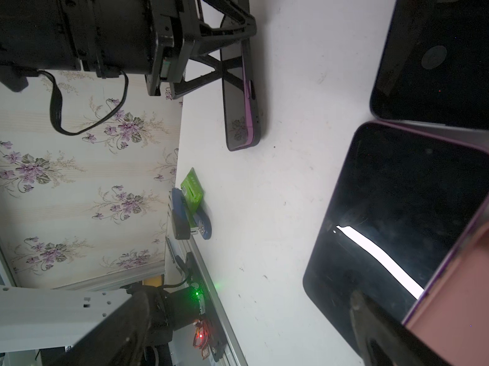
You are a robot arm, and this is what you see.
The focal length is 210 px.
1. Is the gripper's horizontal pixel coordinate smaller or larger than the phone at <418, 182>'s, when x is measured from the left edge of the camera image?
Smaller
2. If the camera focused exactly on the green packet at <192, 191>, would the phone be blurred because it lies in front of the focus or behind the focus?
In front of the focus
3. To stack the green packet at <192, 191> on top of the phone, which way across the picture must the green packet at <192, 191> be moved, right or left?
Right
